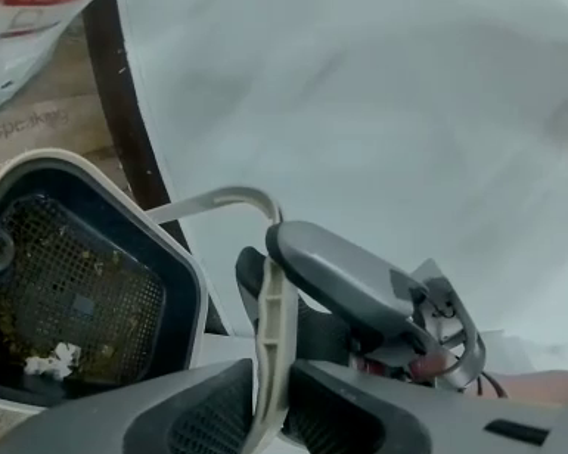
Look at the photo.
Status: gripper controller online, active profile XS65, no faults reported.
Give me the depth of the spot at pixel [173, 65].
In camera coordinates, the spot at pixel [173, 65] has a depth of 11.3 inches.

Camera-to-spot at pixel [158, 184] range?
The camera is separated from the spot at pixel [158, 184] by 14.7 inches.

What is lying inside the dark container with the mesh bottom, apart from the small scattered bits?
A crumpled white piece of material is lying in the container.

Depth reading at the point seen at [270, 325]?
The camera is separated from the point seen at [270, 325] by 4.0 inches.

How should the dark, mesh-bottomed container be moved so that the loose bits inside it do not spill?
Keep it level and move slowly.

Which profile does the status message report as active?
The active profile is XS65.

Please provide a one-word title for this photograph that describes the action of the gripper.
Grasping

